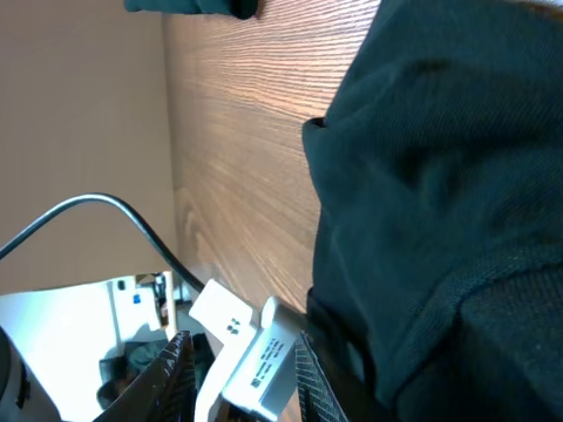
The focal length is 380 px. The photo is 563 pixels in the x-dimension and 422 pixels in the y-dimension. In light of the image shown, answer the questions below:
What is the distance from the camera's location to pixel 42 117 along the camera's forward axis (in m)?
0.656

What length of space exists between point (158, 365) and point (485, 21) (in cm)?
12.7

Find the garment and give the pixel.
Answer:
(469, 199)

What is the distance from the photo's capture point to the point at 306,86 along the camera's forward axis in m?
0.238

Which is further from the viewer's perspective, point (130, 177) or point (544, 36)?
point (130, 177)

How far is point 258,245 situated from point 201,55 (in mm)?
255

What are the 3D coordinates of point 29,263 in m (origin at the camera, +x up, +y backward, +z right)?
(-0.105, -0.726, -0.506)

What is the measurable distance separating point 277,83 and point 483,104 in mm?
189

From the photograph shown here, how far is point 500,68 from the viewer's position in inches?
4.27

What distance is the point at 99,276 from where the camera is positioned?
0.794m

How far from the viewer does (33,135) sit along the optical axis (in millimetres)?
659

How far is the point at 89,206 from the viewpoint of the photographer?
740 millimetres

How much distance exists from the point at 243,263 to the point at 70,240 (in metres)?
0.516

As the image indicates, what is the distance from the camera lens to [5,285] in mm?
720

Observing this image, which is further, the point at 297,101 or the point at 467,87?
the point at 297,101

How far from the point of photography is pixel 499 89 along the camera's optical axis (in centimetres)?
10.5

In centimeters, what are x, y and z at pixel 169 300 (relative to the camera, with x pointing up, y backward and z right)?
(-50.1, -208.4, -62.7)

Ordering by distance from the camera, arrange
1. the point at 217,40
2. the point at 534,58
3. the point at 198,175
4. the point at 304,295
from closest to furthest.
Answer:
the point at 534,58 → the point at 304,295 → the point at 217,40 → the point at 198,175
